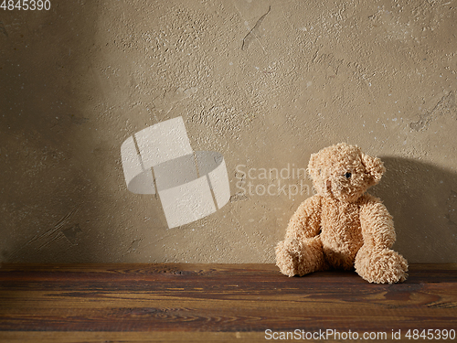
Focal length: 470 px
the teddy bear at x=342, y=221 physical width: 20 centimetres
the teddy bear at x=342, y=221 depth from viewpoint: 78 centimetres
